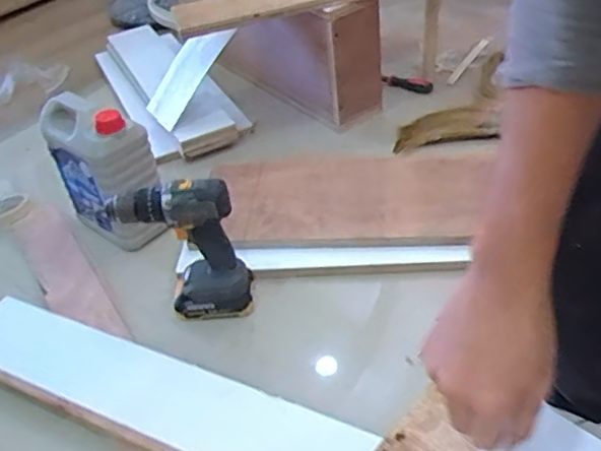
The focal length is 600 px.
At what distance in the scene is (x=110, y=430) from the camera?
2.373 ft

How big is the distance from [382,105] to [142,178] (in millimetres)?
571

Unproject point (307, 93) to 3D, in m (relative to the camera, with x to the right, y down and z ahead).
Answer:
(0.015, -0.304, 1.398)

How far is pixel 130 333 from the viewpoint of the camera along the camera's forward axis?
89.3 centimetres

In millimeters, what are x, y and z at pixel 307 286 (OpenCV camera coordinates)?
(10, 95, 933)

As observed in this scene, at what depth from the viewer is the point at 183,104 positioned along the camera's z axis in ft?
4.196

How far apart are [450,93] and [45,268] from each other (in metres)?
0.918

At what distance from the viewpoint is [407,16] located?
1.588 m

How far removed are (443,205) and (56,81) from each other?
49.87 inches

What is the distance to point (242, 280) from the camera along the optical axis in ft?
2.857

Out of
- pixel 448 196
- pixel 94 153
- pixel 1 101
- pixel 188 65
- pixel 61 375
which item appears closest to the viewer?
pixel 61 375

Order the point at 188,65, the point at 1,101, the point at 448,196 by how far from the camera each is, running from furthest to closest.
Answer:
the point at 1,101 → the point at 188,65 → the point at 448,196

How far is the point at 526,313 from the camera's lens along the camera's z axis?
365 mm

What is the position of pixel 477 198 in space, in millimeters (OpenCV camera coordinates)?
(295, -45, 1007)

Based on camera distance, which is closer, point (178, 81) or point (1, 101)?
point (178, 81)

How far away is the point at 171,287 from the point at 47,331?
19.5 cm

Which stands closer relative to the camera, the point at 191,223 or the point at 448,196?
the point at 191,223

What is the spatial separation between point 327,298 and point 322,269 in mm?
45

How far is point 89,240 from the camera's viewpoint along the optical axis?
1080 millimetres

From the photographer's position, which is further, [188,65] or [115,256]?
[188,65]

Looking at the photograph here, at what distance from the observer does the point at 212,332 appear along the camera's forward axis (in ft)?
2.959

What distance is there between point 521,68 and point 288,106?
103.6 cm

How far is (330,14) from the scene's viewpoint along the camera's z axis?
110.8cm
